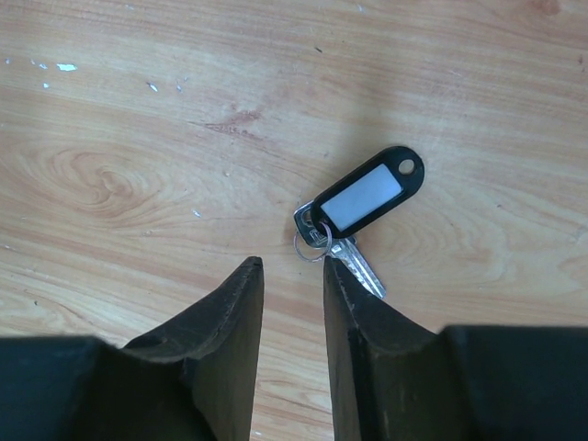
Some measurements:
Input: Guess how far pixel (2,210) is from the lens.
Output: Approx. 0.190 m.
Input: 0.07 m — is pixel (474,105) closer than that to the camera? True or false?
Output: False.
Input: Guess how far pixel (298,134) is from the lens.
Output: Approx. 0.153 m.
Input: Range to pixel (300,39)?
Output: Approx. 0.141 m.
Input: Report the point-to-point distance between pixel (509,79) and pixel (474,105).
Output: Approx. 0.013 m.
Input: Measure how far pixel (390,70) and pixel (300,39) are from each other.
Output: Approx. 0.034 m.
